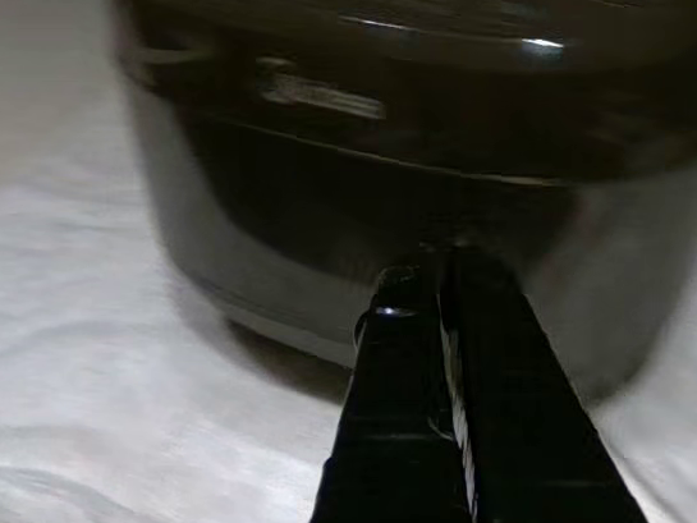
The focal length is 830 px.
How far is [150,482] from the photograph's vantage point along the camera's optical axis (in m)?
0.36

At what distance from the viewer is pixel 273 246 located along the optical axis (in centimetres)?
32.1

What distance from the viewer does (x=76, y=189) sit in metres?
0.54

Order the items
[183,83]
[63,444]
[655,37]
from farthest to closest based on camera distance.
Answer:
[63,444] > [183,83] > [655,37]

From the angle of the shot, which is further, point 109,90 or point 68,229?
point 109,90

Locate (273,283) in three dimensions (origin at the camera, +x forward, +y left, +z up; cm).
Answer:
(33.7, 3.0, -1.0)

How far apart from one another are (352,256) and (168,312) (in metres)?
0.17

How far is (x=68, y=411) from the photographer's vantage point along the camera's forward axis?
1.289 feet

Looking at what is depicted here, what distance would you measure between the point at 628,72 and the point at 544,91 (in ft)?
0.08

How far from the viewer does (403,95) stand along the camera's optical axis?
0.25m

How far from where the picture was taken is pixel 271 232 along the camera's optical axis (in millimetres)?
315

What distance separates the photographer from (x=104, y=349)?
1.381 feet

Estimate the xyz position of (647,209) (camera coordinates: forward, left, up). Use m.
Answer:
(0.275, -0.100, 0.017)

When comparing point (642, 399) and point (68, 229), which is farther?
point (68, 229)

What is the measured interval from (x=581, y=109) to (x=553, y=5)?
0.106 ft

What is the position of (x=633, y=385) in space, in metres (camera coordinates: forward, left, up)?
(0.392, -0.138, -0.060)

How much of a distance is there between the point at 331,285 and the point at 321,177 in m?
0.05

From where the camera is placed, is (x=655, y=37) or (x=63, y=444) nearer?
(x=655, y=37)

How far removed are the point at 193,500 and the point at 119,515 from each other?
32 millimetres

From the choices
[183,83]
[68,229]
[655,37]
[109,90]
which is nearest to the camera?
[655,37]

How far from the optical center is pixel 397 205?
0.910ft

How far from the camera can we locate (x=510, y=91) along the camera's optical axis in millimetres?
242

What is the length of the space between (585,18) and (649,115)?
3.5 cm
